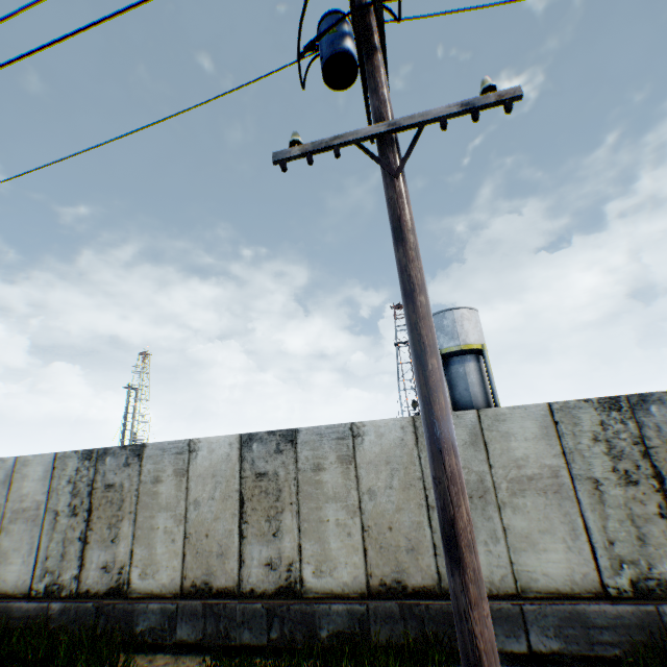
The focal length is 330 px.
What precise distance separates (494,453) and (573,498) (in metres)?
1.32

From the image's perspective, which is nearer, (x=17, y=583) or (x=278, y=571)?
(x=278, y=571)

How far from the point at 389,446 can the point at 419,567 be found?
2011mm

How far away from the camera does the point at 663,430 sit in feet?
18.2

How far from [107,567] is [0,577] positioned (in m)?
2.84

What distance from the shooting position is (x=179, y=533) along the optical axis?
270 inches

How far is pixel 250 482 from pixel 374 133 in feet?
21.4

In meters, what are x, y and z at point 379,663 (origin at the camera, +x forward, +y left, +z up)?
(4.70, -0.65, -4.65)

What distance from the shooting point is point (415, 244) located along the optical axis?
2.79 metres

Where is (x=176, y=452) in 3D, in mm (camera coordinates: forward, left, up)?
(7441, 3500, -2663)

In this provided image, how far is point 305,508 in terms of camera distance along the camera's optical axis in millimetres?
6457

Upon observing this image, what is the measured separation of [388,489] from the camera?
6227 millimetres

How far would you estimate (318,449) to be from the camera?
22.1ft

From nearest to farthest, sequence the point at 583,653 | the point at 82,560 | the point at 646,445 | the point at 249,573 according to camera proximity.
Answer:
1. the point at 583,653
2. the point at 646,445
3. the point at 249,573
4. the point at 82,560

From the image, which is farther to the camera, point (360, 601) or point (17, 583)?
point (17, 583)

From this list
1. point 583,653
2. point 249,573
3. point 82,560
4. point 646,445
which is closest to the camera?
point 583,653

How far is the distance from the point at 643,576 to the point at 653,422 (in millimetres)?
2362

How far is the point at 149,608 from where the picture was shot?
651cm

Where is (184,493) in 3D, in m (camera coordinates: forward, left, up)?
(7.11, 3.16, -3.41)

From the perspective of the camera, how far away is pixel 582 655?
491 centimetres

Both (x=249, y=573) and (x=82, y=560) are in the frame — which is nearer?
(x=249, y=573)

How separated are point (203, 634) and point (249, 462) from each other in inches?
119

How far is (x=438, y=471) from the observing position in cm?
222
